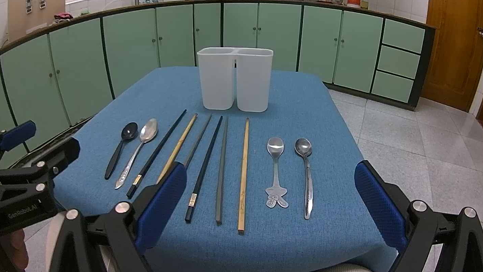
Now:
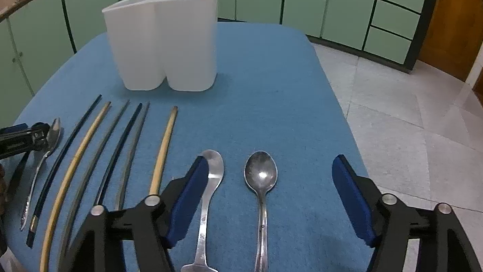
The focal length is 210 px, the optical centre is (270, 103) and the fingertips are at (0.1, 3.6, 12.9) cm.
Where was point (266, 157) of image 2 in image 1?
[306, 141]
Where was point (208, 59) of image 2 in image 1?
[265, 93]
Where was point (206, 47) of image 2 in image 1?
[266, 84]
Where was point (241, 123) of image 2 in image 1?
[289, 128]
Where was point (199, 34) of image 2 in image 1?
[264, 77]
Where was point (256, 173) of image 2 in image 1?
[302, 146]
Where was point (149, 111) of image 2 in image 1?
[229, 120]
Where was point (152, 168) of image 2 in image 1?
[241, 147]
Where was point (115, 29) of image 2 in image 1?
[206, 67]
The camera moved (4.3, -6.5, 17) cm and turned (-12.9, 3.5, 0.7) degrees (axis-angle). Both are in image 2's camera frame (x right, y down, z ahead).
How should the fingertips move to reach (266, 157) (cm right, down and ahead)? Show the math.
Match in image 1: (306, 141)
Lens distortion: small
With the camera's turn undone = (306, 141) rotated by (12.9, -3.5, -0.7) degrees = (293, 93)
Shift in y = 93 - 157 = -64 px
Pixels from centre = 93 - 103 = -10 px
Depth = (focal length · move down - pixels from centre · move ahead) / shift = (210 · (-6.5) - (-10) · 17) / (-64) = (-1365 - (-170)) / (-64) = -1195 / (-64) = 18.7 cm
Right of the camera = (x - centre x) · depth / focal length = (266 - 270) · 18.7 / 210 = -0.4 cm
Down from the camera = (y - centre y) · depth / focal length = (157 - 103) · 18.7 / 210 = 4.8 cm
Offset = (right, down, depth) - fingertips = (-0.4, 4.8, 18.7) - (0.1, 3.6, 12.9) = (-0.5, 1.2, 5.8) cm
Is that point where the fingertips would close? no
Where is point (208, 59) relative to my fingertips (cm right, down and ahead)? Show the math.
Match in image 1: (265, 93)
Lens distortion: too large to triangulate
Depth by eye ≈ 24.3 cm
Right of the camera ≈ -7.5 cm
Down from the camera ≈ -5.3 cm
Offset = (right, down, depth) - fingertips = (-7.5, -5.3, 24.3) - (0.1, 3.6, 12.9) = (-7.6, -8.9, 11.4) cm
Is that point where the fingertips would close? no
